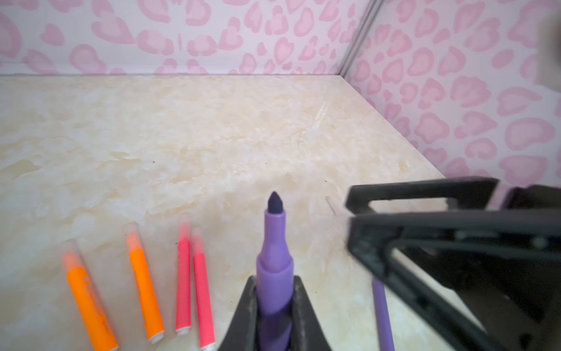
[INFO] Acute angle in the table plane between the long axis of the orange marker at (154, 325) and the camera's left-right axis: 55°
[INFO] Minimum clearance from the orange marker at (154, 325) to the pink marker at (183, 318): 1.2 centimeters
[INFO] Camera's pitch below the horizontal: 48°
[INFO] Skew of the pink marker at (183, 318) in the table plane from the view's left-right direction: 74°
